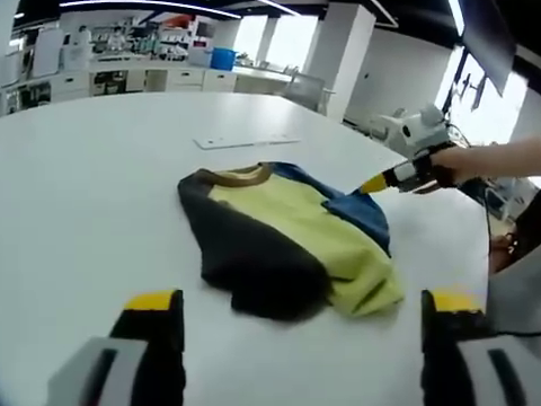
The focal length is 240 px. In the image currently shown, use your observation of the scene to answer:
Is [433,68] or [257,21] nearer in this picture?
[433,68]

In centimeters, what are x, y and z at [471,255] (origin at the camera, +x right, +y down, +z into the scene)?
(39.9, 11.2, 34.3)

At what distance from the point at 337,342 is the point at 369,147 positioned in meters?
0.754

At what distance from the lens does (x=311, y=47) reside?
438.9cm

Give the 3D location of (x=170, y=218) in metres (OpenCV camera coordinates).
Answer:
(-0.127, 0.020, 0.284)

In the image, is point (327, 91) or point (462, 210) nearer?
point (462, 210)

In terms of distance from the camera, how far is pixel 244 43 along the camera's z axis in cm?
569.4

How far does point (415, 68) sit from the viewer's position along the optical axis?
3.584 metres

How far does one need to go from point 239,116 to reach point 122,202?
532mm

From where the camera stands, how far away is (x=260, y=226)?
0.244 meters

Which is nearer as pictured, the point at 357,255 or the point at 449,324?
the point at 449,324

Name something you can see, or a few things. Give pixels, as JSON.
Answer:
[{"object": "white tabletop", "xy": [54, 200]}]

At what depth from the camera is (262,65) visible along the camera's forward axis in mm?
4659

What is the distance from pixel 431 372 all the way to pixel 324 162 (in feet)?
1.698

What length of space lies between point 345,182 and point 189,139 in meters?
0.353

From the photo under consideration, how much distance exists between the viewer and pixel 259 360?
0.538 feet

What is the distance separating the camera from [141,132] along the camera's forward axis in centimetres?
48.1

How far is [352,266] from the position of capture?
223 mm
